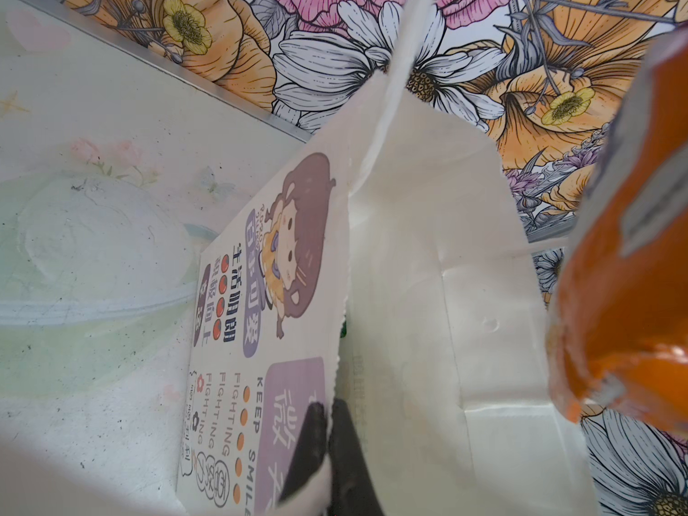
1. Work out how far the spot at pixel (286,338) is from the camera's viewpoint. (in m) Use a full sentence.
Measured from the camera, the spot at pixel (286,338) is 0.124 meters away.
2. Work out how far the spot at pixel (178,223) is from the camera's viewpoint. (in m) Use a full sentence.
Measured from the camera, the spot at pixel (178,223) is 0.330 meters away.
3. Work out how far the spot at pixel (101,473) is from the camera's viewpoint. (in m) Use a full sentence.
Measured from the camera, the spot at pixel (101,473) is 0.240 meters away.
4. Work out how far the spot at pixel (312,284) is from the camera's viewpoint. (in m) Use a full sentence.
Measured from the camera, the spot at pixel (312,284) is 0.113 meters away.
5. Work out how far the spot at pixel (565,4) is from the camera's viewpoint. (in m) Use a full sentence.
Measured from the camera, the spot at pixel (565,4) is 0.348 meters away.
